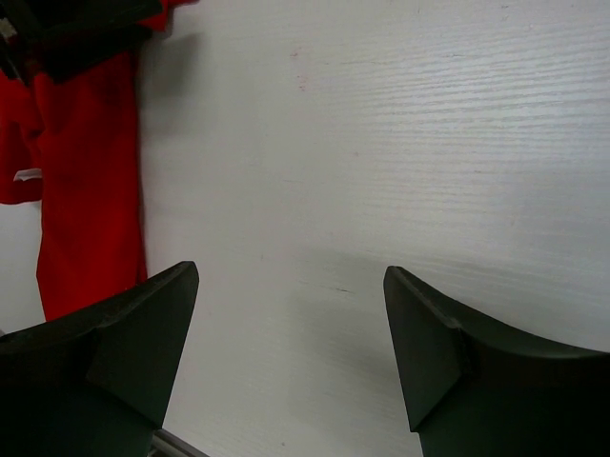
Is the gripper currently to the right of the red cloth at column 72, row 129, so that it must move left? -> yes
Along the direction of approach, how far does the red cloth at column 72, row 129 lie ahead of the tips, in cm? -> 18.4
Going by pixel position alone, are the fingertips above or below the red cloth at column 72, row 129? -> below
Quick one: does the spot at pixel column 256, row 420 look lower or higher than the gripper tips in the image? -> lower
